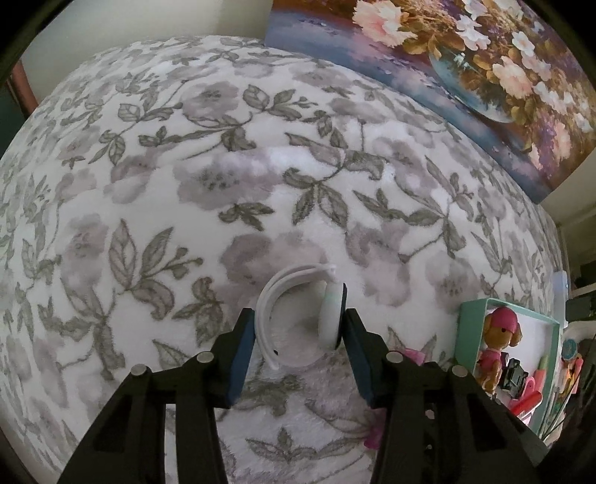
> Find the distance between point (256, 303) and the flowered blanket near (224, 186). In mm, please. A rough figure will do. Digits only.
85
> Point (430, 221) and point (128, 253): which of them is farther from the lens?
point (430, 221)
> Depth to point (393, 157), please. In mm, please. A rough figure will do. Digits only.
192
> What's the distance to point (110, 182) from the camera position, in mm? A rough figure will do. Digits only.
137
> Between point (430, 221) and point (109, 288), what's the distance, in mm? A rough figure will do. Digits only.
262
> Compute the norm of the vector from point (165, 244) to point (128, 253). In mm, please. A rough figure will do. Digits only.
31
> Depth estimate for the flowered blanket near (224, 186), please. In mm, please. A rough figure will do. Digits only.
153
> I need to know if point (256, 303) is closer than 270 mm to the camera. Return a boolean.
true
